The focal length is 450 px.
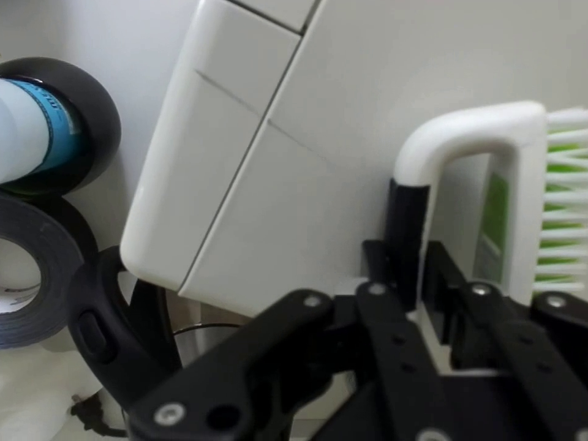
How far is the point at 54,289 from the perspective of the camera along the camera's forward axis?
432mm

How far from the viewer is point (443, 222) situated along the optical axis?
7.00 inches

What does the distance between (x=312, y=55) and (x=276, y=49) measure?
1.2cm

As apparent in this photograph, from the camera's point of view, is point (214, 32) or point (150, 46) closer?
point (214, 32)

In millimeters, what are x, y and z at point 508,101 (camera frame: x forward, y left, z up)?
(165, -81, 45)

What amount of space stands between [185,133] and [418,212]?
0.265 feet

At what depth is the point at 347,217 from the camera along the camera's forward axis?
171 mm

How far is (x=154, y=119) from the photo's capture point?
442 millimetres

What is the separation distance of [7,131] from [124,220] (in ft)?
0.750

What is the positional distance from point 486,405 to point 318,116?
105 millimetres

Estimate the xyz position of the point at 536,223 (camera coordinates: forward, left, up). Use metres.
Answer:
(0.144, -0.080, -0.001)

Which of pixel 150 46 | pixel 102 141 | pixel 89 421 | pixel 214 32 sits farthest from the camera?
pixel 89 421

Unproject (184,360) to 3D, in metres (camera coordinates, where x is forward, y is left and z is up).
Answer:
(0.314, 0.075, -0.097)

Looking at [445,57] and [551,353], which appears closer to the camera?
[551,353]

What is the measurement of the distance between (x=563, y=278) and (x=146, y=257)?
0.488ft

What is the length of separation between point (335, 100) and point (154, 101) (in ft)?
1.065

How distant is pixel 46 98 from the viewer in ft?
0.959

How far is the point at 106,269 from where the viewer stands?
0.333 meters

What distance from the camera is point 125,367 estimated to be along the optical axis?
29.4 centimetres

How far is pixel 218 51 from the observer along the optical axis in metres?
0.145

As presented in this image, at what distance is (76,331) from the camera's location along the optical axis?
11.83 inches

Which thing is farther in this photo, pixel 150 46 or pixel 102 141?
pixel 150 46

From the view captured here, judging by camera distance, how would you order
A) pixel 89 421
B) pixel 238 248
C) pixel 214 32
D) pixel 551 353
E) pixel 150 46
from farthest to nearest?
pixel 89 421 → pixel 150 46 → pixel 238 248 → pixel 214 32 → pixel 551 353
